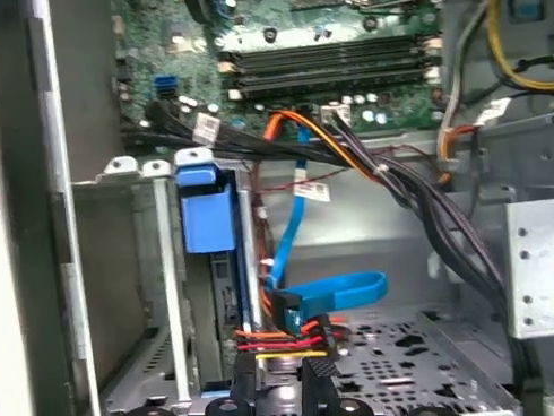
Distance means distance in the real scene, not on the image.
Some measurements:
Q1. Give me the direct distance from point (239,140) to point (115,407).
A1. Looks like 162 mm.

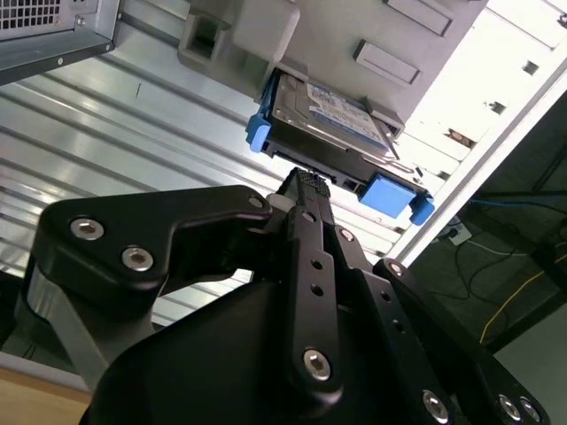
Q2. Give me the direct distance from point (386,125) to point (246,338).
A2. Looks like 270 mm.

